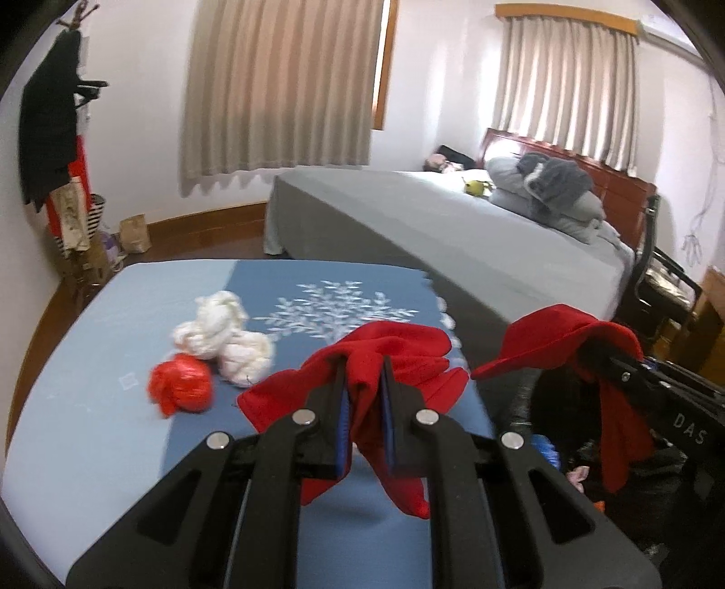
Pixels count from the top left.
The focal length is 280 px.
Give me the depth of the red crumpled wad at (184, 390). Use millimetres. 194 millimeters
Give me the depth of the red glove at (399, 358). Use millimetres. 120 millimeters
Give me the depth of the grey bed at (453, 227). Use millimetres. 894 millimeters
